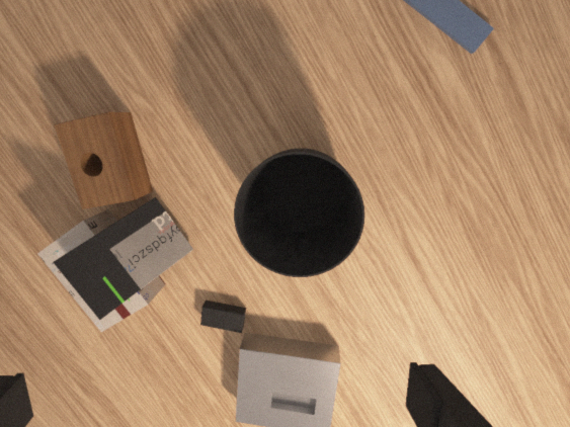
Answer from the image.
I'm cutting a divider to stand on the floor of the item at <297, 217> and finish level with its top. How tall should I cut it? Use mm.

~82 mm

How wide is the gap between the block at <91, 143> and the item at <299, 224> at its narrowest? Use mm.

~101 mm

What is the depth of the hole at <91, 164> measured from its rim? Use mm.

~27 mm

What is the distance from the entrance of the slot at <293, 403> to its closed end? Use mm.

~8 mm

